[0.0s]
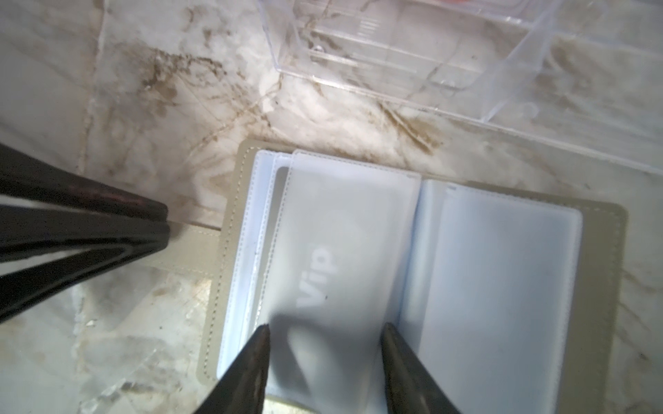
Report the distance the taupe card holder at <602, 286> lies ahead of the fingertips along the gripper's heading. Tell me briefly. 1.1cm along the approach axis.
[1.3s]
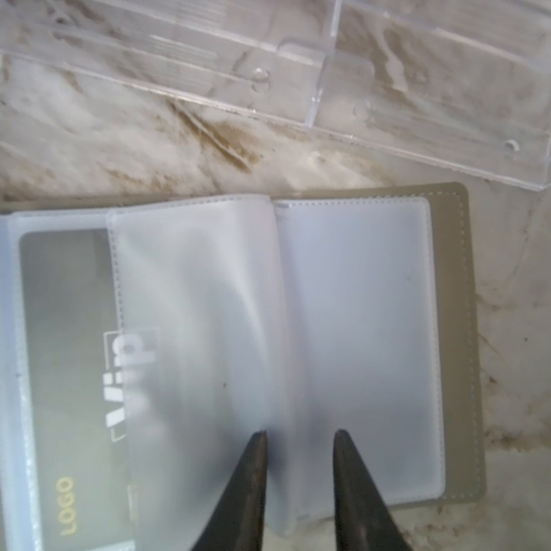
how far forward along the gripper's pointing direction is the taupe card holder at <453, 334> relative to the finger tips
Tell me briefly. 3.3cm along the approach axis.
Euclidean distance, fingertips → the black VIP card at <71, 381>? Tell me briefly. About 7.5cm straight-line.
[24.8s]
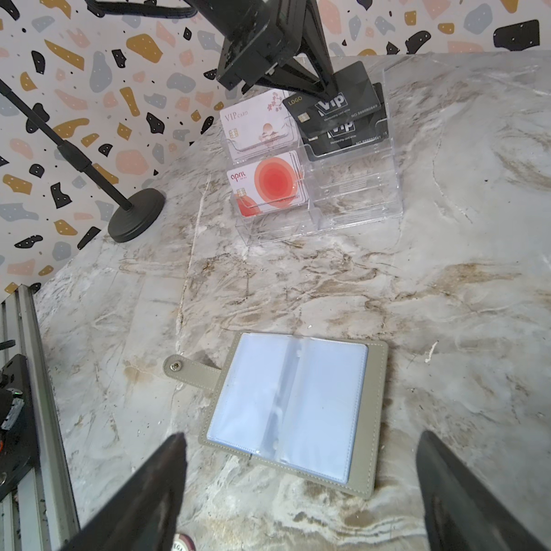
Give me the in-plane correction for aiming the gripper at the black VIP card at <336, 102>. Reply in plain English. Needs 3.2cm to the right and 9.3cm up to point at the black VIP card at <336, 102>.
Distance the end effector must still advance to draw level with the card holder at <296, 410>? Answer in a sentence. That'd be 11.9cm.
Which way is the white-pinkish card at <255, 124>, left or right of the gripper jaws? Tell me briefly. Left.
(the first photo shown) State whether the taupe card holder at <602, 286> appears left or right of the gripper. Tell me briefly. Right, judging by the image.
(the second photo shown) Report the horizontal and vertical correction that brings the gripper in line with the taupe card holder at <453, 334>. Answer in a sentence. Shift it 5.7cm to the right and 1.7cm up.
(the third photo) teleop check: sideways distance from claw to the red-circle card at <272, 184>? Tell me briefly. Close to 3.7cm to the left.
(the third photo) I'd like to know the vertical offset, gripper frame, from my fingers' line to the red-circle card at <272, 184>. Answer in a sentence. Moving 1.3cm up aligns it.
